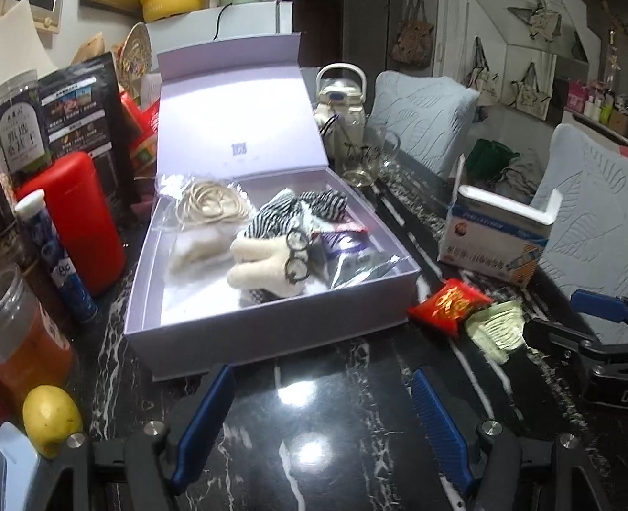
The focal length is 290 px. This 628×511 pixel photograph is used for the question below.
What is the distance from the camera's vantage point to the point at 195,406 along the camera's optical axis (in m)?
0.080

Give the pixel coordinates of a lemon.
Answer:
(51,418)

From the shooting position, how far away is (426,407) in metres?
0.090

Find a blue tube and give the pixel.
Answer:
(56, 258)

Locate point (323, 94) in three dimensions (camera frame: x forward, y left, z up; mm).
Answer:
(494, -17, 305)

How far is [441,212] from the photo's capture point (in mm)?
413

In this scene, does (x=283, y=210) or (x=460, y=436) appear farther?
(x=283, y=210)

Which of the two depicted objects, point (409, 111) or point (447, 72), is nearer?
point (409, 111)

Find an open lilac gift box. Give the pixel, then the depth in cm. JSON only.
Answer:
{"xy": [274, 320], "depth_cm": 19.3}

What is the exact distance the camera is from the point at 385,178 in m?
0.507

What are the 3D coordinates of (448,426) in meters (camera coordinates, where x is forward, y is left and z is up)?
(0.070, -0.040, -0.050)

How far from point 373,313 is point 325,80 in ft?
1.568

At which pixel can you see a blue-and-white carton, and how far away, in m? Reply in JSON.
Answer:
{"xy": [493, 239], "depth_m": 0.270}

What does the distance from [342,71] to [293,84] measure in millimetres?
159

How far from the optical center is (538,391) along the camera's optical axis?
6.96 inches

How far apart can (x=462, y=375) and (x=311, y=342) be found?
12.6 centimetres

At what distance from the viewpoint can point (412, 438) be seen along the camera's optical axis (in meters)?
0.162

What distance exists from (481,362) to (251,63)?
1.676ft

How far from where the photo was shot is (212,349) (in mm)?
192

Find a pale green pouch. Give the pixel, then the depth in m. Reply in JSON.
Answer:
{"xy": [498, 330], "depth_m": 0.221}

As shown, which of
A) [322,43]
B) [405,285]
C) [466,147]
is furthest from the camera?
[322,43]

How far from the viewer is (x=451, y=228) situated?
0.288m

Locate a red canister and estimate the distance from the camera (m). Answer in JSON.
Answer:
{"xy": [78, 220], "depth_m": 0.224}
